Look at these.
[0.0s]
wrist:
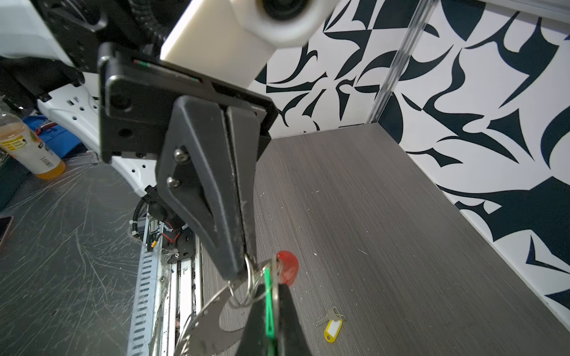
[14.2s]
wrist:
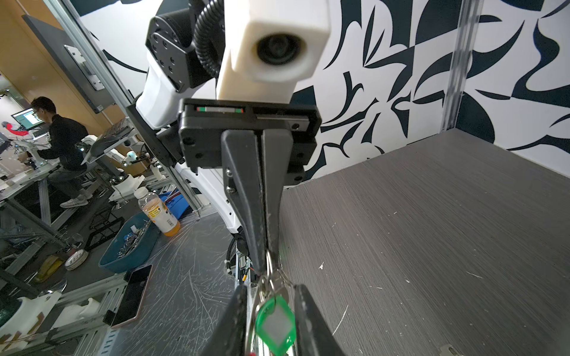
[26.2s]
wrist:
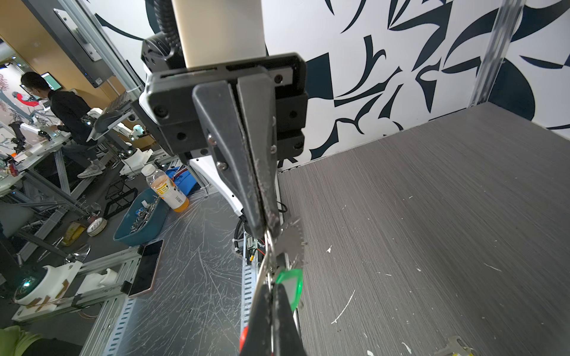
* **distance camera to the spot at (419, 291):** 379 millimetres
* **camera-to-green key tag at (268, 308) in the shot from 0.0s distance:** 74 millimetres
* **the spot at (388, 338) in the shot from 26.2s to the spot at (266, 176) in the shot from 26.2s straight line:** 421 millimetres
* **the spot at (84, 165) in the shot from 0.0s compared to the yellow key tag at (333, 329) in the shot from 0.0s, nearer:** the yellow key tag at (333, 329) in the shot from 0.0s
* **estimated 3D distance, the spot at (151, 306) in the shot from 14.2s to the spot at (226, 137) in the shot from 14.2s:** 640 millimetres
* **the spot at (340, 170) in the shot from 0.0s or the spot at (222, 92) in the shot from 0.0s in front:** the spot at (222, 92) in the shot from 0.0s
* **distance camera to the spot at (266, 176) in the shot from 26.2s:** 95 millimetres
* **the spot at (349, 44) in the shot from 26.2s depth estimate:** 565 millimetres
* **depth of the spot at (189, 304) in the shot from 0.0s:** 401 millimetres
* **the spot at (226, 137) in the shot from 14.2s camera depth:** 124 millimetres
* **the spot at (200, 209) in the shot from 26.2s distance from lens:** 747 millimetres
